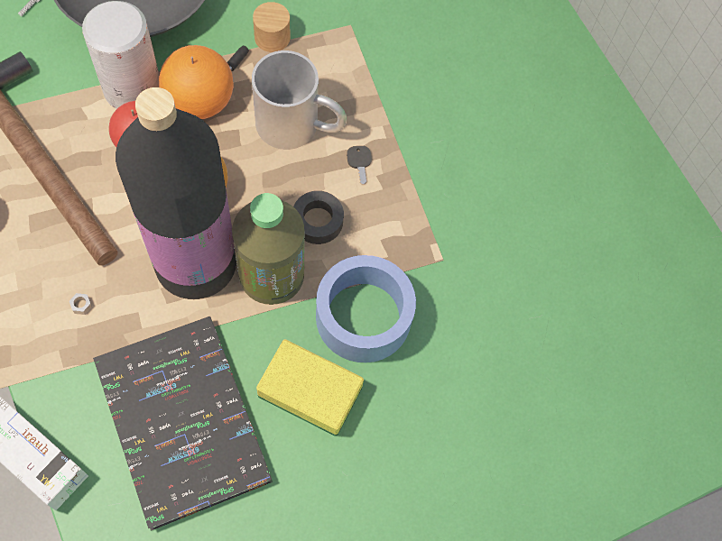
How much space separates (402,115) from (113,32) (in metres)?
0.34

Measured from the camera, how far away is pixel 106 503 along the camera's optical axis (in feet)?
3.08

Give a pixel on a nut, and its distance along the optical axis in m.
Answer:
[80, 298], 1.011 m

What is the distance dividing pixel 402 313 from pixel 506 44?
1.298 feet

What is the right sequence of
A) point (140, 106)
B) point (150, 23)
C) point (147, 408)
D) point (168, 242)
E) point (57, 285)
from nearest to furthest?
point (140, 106)
point (168, 242)
point (147, 408)
point (57, 285)
point (150, 23)

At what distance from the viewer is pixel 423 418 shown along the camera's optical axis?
988 mm

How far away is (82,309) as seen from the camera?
39.43 inches

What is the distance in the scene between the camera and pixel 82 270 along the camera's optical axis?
1029 mm

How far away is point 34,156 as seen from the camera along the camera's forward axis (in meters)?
1.05

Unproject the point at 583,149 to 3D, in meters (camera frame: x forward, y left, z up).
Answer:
(1.122, -0.258, 0.141)

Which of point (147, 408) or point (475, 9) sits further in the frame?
point (475, 9)

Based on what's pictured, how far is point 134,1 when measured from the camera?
45.78 inches

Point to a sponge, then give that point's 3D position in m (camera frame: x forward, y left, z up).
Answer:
(310, 387), at (0.962, 0.051, -0.116)

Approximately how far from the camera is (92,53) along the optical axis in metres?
1.01

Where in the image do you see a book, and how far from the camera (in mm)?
(181, 422), 956 mm

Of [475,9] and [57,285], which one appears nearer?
[57,285]

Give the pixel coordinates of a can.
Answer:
(120, 50)

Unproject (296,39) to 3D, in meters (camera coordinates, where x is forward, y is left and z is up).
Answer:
(1.158, 0.077, 0.277)

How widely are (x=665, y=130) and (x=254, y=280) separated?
510 mm

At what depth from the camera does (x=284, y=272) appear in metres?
0.95

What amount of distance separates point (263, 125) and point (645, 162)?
440 millimetres
